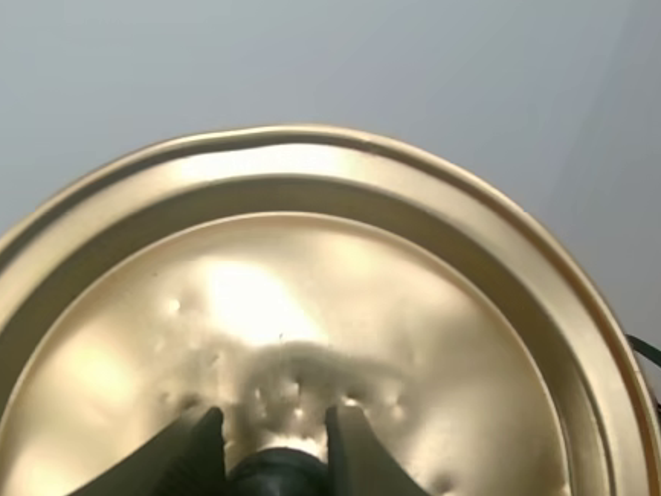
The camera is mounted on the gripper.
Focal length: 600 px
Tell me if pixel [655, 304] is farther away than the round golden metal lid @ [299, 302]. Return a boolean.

true

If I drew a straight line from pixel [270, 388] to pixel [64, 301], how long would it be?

2.1 inches

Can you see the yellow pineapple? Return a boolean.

false

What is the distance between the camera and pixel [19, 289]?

5.2 inches

